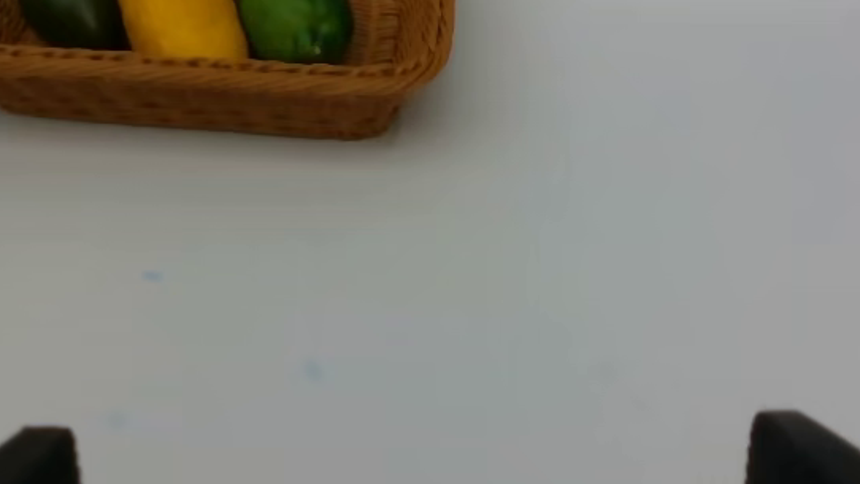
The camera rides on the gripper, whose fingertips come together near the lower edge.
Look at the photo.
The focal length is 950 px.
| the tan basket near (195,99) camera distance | 51.2 centimetres |
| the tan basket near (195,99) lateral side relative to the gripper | left |
